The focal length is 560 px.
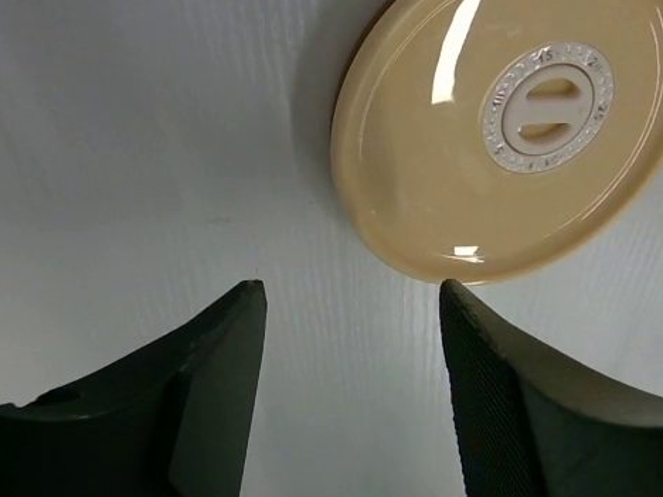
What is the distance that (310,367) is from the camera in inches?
8.80

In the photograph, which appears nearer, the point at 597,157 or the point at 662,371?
the point at 597,157

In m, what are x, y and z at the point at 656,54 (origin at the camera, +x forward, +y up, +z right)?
(0.161, 0.059, 0.098)

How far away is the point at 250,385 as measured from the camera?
13.1 centimetres

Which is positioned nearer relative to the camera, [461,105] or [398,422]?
[461,105]

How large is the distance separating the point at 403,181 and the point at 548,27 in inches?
2.33

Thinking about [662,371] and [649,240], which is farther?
[662,371]

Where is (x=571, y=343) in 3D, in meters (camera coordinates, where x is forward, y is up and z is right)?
(0.261, -0.045, 0.114)

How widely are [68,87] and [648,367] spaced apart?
0.302 m

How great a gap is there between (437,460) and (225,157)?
8.24 inches

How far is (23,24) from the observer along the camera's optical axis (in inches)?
5.01

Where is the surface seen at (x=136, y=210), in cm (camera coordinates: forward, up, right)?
(16.3, 1.1, -5.7)

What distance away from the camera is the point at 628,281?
244mm

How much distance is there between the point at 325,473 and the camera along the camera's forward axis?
0.893 ft

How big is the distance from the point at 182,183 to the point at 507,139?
9.9 centimetres

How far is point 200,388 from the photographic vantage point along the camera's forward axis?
0.092 meters

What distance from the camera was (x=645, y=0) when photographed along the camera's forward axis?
14.8 centimetres

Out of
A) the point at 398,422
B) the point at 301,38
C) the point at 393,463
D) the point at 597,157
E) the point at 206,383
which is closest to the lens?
the point at 206,383

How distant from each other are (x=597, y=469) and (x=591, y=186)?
0.527 ft

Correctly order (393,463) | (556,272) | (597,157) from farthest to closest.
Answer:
(393,463)
(556,272)
(597,157)

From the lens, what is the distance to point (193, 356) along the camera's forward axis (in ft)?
0.309

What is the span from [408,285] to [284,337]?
5.1 cm

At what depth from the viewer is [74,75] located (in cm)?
13.7
